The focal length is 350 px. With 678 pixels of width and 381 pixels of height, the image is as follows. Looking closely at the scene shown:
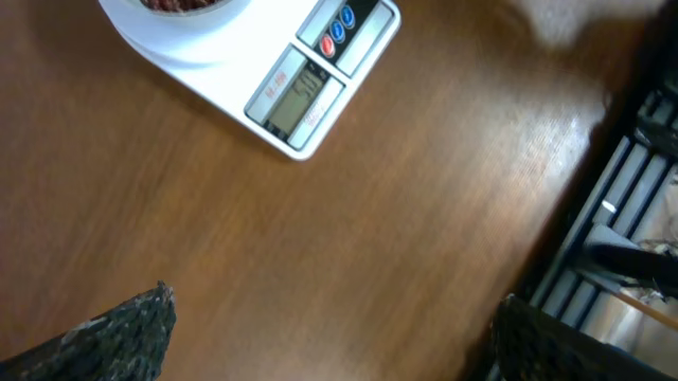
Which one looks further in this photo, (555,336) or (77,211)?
(77,211)

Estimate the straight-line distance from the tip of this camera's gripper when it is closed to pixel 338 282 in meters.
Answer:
0.209

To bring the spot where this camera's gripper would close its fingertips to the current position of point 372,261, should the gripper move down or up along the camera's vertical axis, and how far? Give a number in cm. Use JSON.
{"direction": "down", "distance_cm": 2.8}

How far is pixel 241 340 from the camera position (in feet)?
0.963

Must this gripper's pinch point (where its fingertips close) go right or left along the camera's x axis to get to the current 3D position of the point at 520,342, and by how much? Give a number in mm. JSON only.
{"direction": "right", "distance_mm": 47}

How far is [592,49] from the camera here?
31.6 cm

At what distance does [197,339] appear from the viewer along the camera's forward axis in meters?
0.291

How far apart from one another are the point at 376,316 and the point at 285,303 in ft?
0.265

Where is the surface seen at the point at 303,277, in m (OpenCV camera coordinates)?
(-0.031, 0.075, 0.297)

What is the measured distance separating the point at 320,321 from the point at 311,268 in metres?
0.047

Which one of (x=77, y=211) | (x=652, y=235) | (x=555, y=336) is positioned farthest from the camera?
(x=652, y=235)

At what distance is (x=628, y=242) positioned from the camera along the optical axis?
0.289m

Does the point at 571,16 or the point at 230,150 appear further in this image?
the point at 571,16

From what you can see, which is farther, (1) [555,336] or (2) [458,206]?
(2) [458,206]

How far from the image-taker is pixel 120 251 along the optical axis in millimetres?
284

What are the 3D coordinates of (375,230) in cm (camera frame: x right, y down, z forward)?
(3.1, 3.4, 30.2)

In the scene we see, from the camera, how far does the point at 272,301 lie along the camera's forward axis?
0.295 meters

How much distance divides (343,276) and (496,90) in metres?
0.216

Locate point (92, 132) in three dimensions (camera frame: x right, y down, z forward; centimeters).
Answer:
(-20.4, -4.9, 28.2)

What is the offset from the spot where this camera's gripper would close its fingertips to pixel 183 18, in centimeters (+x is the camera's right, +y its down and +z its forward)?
(-9.5, -14.1, 11.5)

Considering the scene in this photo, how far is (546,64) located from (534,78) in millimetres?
18

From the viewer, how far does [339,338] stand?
0.986 feet

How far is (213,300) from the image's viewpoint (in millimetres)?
291

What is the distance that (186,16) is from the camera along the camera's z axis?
205 millimetres

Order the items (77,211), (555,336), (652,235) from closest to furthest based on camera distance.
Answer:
(555,336) < (77,211) < (652,235)

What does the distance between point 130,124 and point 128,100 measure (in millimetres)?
20

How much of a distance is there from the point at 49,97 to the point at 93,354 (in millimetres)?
306
